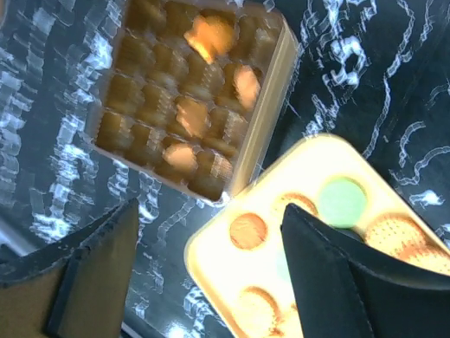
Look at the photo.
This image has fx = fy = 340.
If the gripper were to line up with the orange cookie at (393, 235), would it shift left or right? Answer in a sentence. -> Relative to my fingers, the orange cookie at (393, 235) is on my right.
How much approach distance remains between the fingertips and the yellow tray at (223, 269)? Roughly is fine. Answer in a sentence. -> Looking down the gripper's axis, the fingertips are behind the yellow tray at (223, 269) by 7 cm.
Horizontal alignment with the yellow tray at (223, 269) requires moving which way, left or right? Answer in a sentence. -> Relative to my fingers, the yellow tray at (223, 269) is on my right.
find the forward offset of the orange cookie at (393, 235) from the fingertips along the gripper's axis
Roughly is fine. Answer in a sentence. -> Along where the gripper points, the separation between its tips and the orange cookie at (393, 235) is 6 cm.
